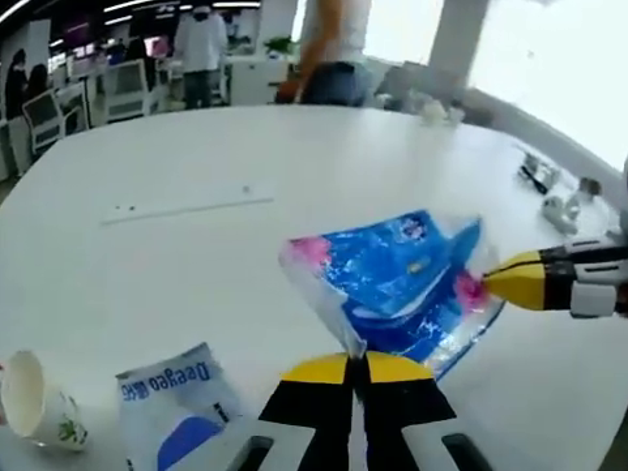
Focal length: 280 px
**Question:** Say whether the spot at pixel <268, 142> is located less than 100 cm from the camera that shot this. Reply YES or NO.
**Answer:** YES

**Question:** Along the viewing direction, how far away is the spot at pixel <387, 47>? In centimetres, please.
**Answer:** Roughly 294.2 cm

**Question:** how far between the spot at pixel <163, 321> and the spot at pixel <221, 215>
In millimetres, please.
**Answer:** Roughly 182 mm

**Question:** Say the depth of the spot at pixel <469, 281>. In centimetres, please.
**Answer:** Roughly 16.5 cm

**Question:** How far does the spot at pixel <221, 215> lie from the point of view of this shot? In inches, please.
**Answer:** Roughly 15.2 in

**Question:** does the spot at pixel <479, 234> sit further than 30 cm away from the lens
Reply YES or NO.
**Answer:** NO

